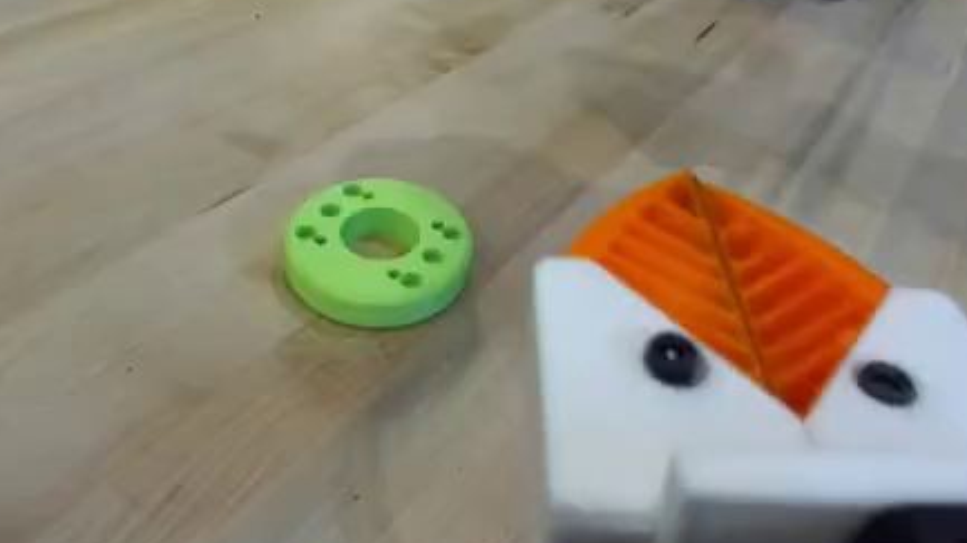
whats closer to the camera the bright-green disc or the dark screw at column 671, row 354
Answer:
Weighing the bright-green disc against the dark screw at column 671, row 354 for camera distance, the nearer is the dark screw.
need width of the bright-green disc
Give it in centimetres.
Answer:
The bright-green disc measures 8.6 cm across.
